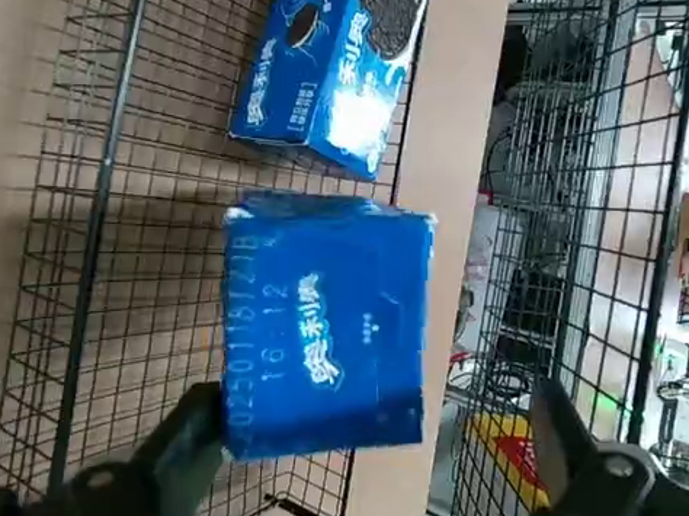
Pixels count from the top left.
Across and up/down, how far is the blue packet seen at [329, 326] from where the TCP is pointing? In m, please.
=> 0.011 m left, 0.025 m up
